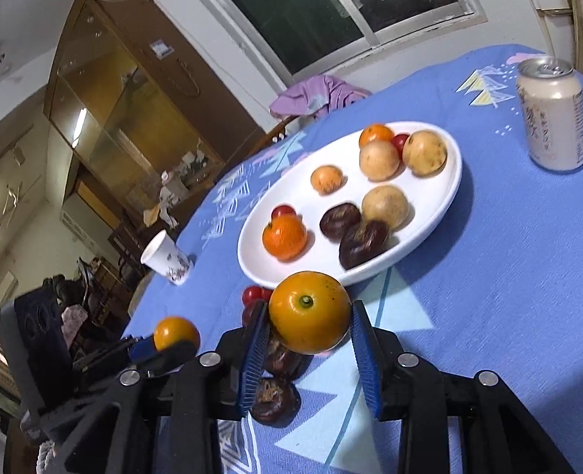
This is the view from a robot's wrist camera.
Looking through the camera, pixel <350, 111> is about 0.51 m away.
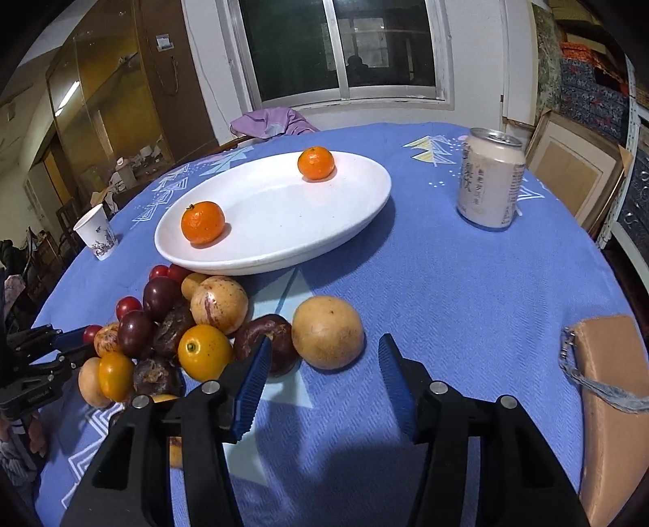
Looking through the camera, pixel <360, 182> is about 0.27 m away.
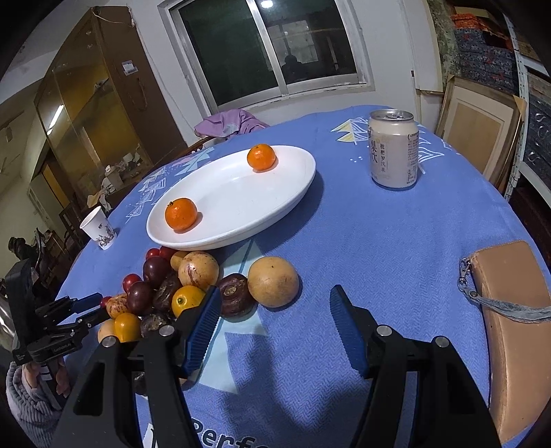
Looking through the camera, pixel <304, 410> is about 0.10 m away.
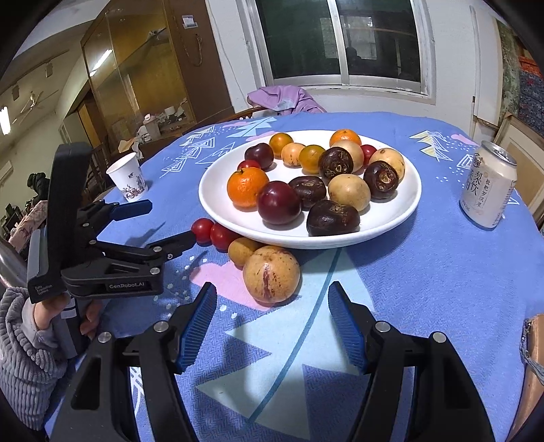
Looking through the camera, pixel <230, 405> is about 0.10 m away.
